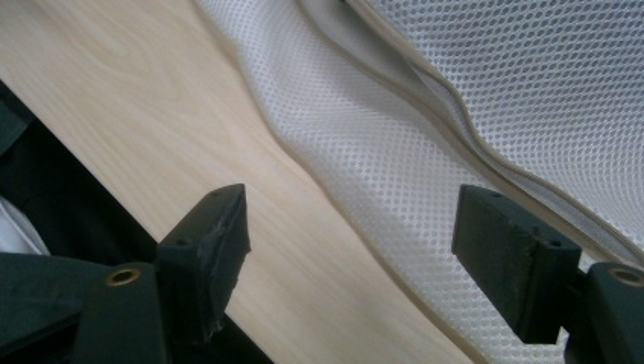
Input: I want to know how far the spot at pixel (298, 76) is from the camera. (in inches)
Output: Roughly 7.8 in.
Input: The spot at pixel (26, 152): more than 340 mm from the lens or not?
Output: No.
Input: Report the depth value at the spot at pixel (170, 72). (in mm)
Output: The camera is 207 mm from the spot at pixel (170, 72).
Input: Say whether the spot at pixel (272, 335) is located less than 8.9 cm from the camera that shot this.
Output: No.
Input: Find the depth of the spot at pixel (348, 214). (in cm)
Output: Approximately 17.0 cm.
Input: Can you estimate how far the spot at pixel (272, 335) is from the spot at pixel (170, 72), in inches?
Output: Roughly 6.6 in in a straight line.
